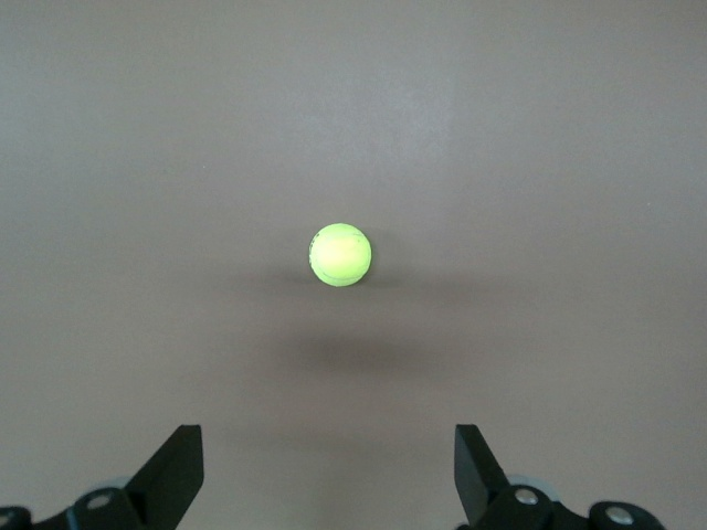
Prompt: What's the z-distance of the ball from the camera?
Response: About 43.7 centimeters.

